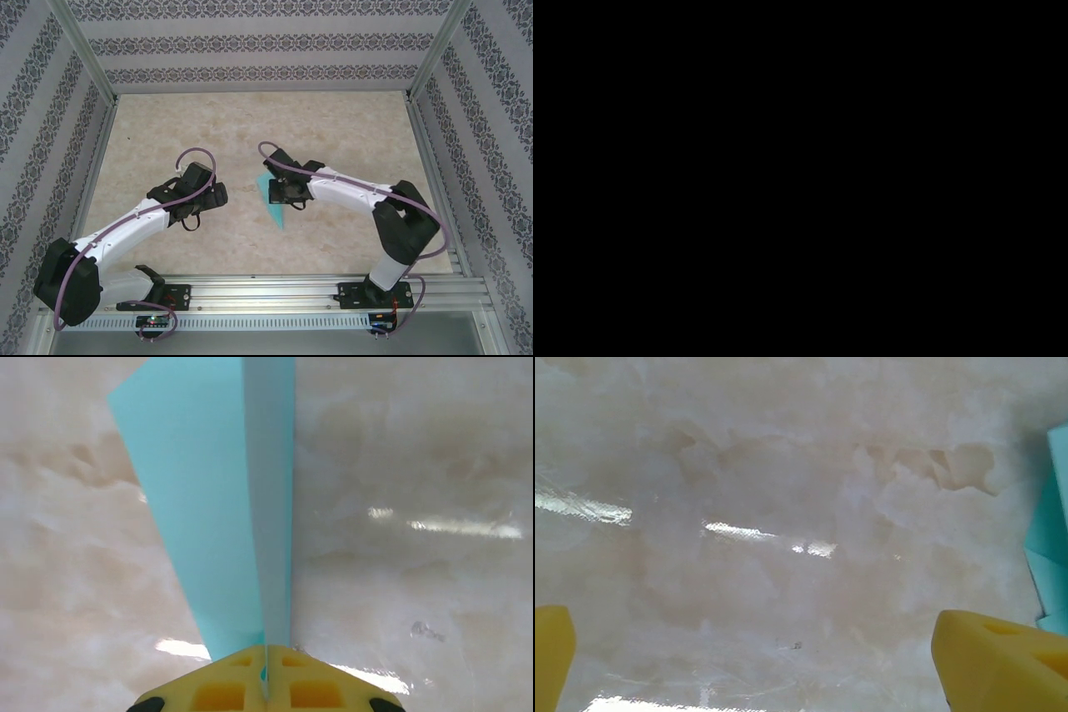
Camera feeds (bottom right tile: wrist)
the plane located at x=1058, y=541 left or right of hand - right
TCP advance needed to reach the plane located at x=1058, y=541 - 10.9 cm
